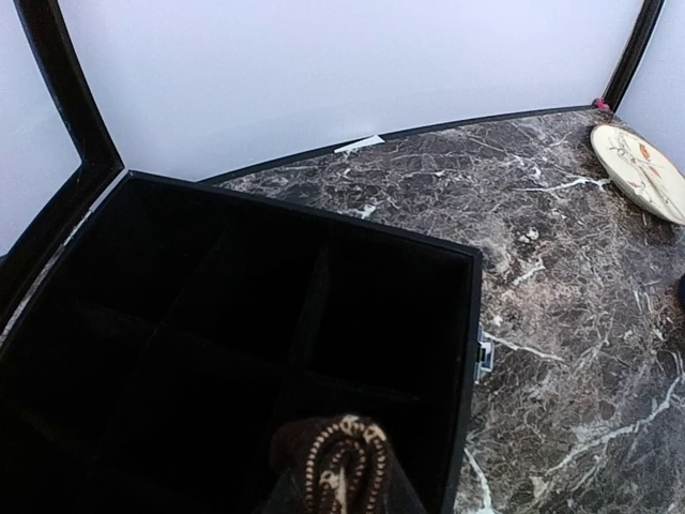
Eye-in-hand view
The distance from the camera to point (620, 203) is 351 mm.
The image puts point (582, 243) at a depth of 307 mm.
In the real scene, point (620, 203) and point (471, 373) are separated by 367 mm, point to point.
Looking at point (207, 358) and point (361, 45), the camera sits closer to point (207, 358).
From the viewpoint of this photo, point (485, 74) is 393 mm away.
